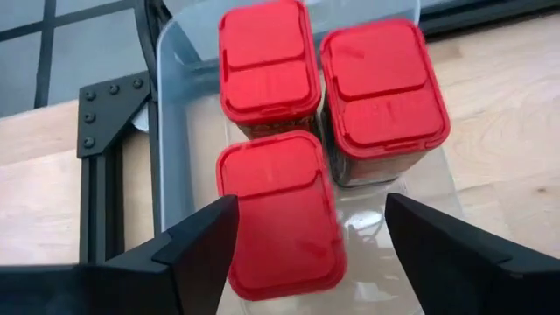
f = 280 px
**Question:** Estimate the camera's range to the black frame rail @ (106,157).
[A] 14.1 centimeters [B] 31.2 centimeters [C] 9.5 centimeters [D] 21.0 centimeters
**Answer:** [D]

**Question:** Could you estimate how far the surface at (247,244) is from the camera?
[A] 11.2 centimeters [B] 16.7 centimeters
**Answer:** [A]

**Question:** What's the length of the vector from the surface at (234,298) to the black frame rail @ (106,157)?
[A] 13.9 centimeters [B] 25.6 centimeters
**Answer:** [A]

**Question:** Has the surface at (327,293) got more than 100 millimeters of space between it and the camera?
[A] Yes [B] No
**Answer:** [A]

